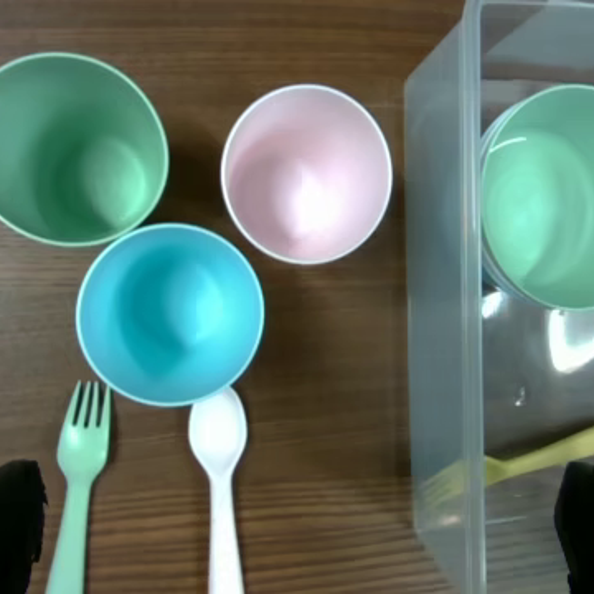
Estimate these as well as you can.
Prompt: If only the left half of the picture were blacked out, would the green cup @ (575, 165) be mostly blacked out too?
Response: no

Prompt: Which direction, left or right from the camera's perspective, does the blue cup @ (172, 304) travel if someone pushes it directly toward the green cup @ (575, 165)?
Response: right

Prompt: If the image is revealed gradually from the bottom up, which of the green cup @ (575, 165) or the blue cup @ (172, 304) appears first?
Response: the blue cup

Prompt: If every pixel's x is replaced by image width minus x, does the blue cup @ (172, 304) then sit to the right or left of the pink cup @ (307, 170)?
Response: right

